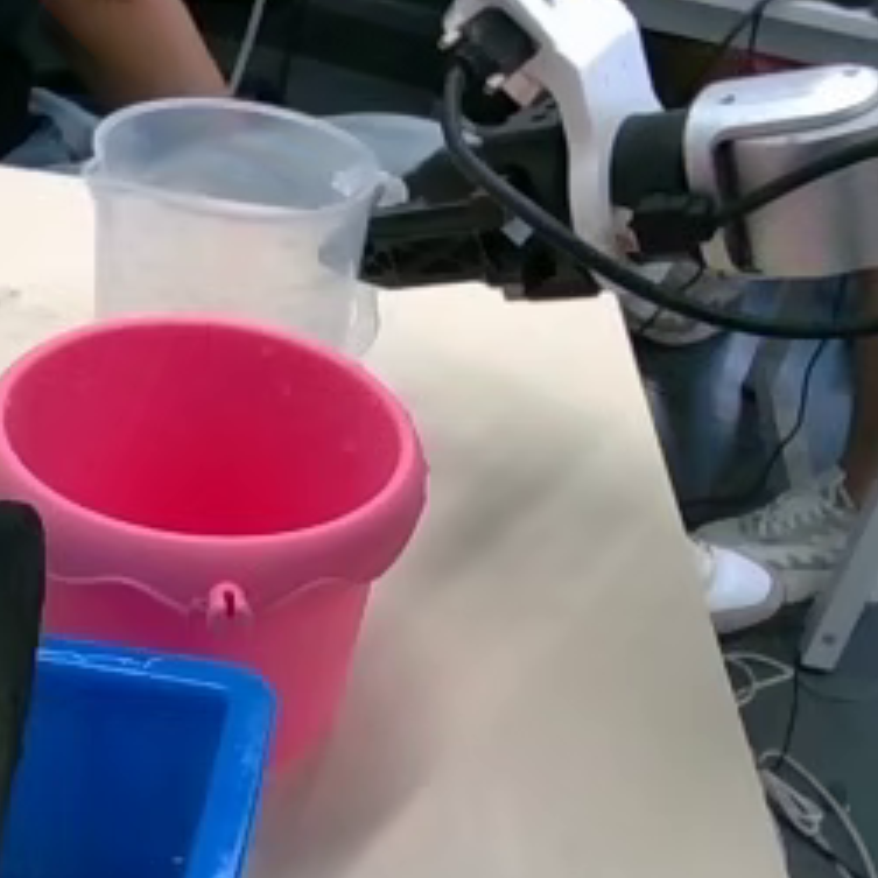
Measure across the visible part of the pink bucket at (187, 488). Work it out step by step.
Actual size ≈ 10.0 cm
Edges: (2, 380), (365, 592)
Apparent size = √((365 - 2)² + (592 - 380)²) = 420 px
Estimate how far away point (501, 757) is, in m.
0.395
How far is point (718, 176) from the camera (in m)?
0.404
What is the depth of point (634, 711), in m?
0.418
